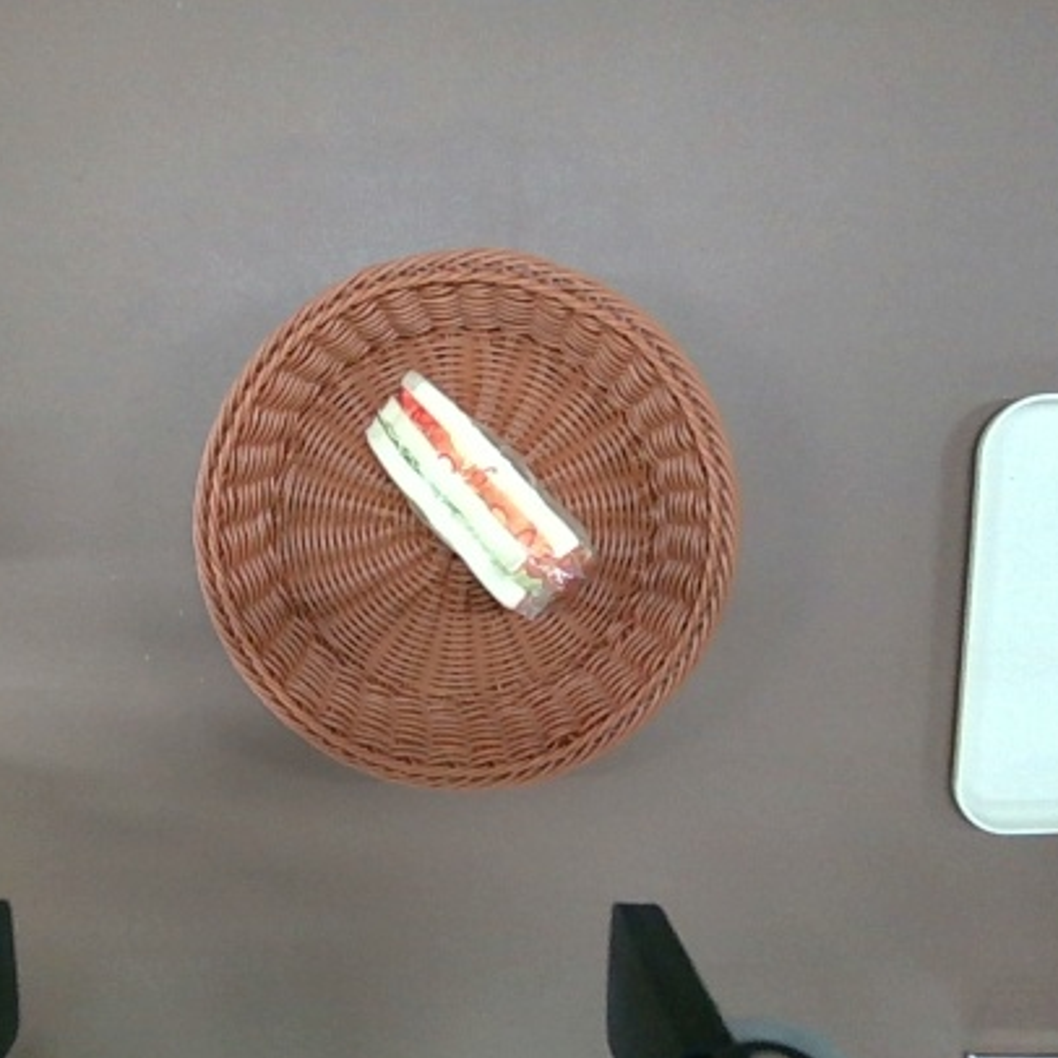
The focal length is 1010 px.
### Who's closer to the camera, the round reddish-brown basket @ column 308, row 634 or the sandwich @ column 478, row 491?
the sandwich

### Width of the sandwich @ column 478, row 491 please. Report lengths in centimetres.
~5.2 centimeters

### Give me the width of the round reddish-brown basket @ column 308, row 634, please. Report lengths in centimetres.
~29.0 centimeters

